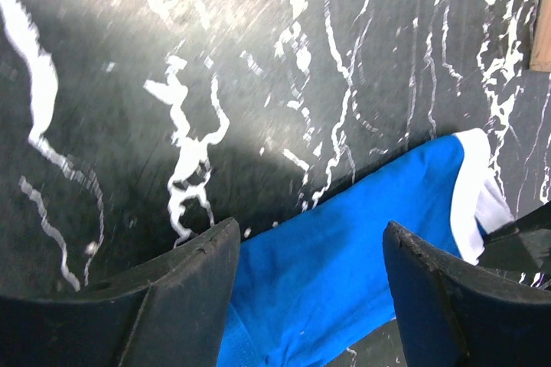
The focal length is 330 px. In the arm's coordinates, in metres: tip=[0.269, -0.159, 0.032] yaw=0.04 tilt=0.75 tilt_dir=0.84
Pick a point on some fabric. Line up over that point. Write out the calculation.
Fabric: pixel (310, 302)
Spot straight below the gripper: (288, 210)
Offset right in the picture ≈ 0.003 m
Offset up in the picture ≈ -0.048 m
Picture right, in the arm's axes = (cos(yaw), sin(yaw)) = (cos(0.04), sin(0.04)) = (0.999, 0.040)
Picture up, in the arm's axes = (-sin(yaw), cos(yaw)) = (-0.040, 0.999)
Move = offset right × picture right + offset up × picture up = 0.003 × (0.999, 0.040) + (-0.048) × (-0.040, 0.999) = (0.005, -0.048) m
New position = tip + move = (0.269, -0.159) + (0.005, -0.048) = (0.274, -0.207) m
Length of the move = √(0.005² + (-0.048)²) = 0.048 m
Lined up to begin with (within 0.02 m)? 0.048 ≥ 0.02, so no
